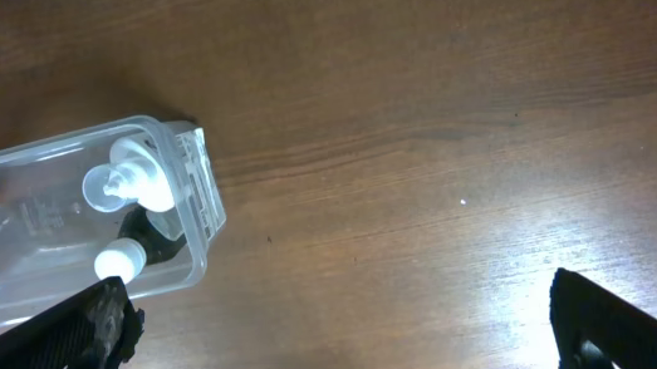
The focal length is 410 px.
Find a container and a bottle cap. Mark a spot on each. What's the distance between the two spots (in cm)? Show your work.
Container: at (10, 259), depth ≈ 42.6 cm
Bottle cap: at (119, 262), depth ≈ 28.8 cm
Offset in the image plane ≈ 18.9 cm
Depth offset = 42.6 - 28.8 = 13.8 cm
Straight-line distance = √(offset in the image plane² + depth offset²) = √(18.9² + 13.8²) = 23.4 cm
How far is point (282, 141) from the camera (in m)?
0.38
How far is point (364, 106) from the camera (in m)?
0.37
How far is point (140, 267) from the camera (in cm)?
29.4
